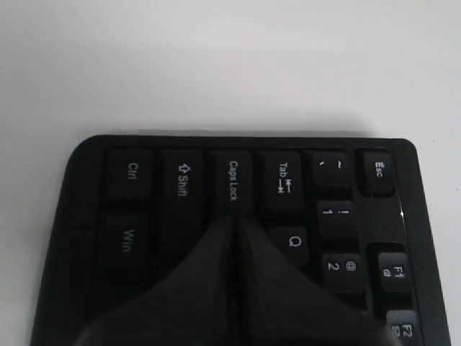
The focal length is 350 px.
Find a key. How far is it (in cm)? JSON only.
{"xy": [233, 166], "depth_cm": 13.5}
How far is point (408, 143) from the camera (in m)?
0.149
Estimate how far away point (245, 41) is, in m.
0.178
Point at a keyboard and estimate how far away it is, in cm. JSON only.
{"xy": [338, 203], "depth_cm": 13.4}
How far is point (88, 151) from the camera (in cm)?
13.7
